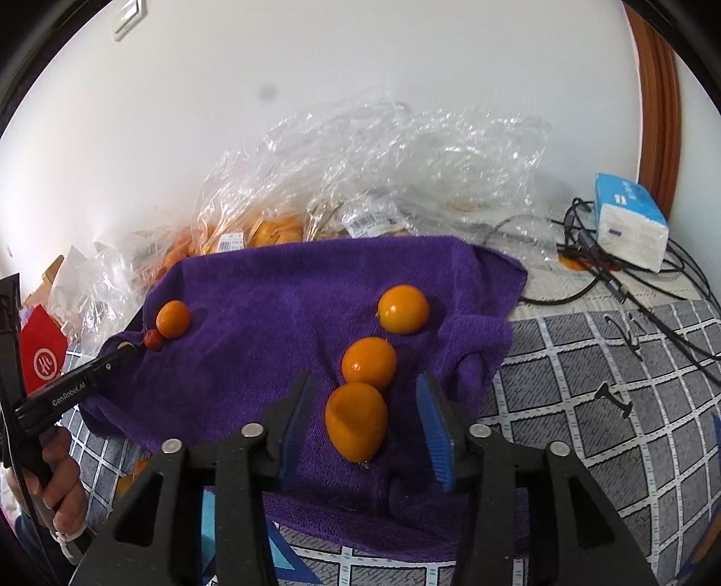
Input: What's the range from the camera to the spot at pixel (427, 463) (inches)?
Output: Roughly 4.7 inches from the viewpoint.
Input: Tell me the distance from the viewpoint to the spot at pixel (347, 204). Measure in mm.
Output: Looks like 267 millimetres.
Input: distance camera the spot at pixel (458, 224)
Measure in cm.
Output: The depth is 25.5 centimetres.
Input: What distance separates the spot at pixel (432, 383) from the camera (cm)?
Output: 10.3 centimetres.
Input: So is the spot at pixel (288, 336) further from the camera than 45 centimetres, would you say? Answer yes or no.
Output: no
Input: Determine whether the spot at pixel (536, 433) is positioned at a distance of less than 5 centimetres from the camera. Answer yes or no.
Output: no
